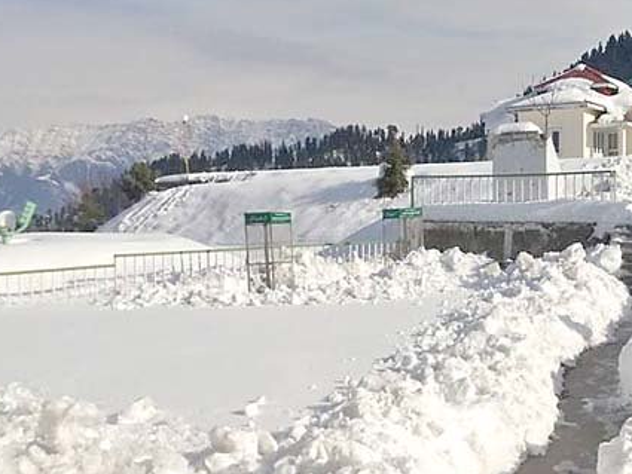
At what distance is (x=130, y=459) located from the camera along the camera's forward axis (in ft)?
19.6

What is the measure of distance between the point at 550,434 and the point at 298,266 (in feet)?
33.5

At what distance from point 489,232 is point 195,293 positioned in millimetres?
9660

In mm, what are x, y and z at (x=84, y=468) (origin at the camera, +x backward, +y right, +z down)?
(-5644, -1683, 1709)

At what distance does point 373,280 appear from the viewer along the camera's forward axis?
51.1 ft

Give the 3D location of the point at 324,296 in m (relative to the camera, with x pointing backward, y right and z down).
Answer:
(-15.03, 0.21, 1.21)

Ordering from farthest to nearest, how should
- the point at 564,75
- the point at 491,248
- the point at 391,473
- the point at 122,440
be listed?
the point at 564,75
the point at 491,248
the point at 122,440
the point at 391,473

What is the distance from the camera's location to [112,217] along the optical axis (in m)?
57.1

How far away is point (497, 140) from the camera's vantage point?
93.8 ft

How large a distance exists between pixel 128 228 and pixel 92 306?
114 feet

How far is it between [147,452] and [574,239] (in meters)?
15.6

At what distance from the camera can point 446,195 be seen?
3309cm

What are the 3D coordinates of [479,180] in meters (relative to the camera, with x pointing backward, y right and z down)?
(-32.21, 7.33, -2.53)

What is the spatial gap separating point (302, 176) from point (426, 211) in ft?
83.7

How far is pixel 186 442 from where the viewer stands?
6.71 metres

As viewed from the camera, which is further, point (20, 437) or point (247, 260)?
point (247, 260)

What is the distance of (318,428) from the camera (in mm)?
6434

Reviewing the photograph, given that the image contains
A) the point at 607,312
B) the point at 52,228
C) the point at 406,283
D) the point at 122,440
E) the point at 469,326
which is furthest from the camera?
the point at 52,228

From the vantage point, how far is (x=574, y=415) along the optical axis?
8.23m

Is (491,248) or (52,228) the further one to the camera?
(52,228)

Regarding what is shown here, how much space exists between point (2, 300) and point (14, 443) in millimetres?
12786

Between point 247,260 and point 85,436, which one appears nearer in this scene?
point 85,436

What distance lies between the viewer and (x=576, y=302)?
12.1 m
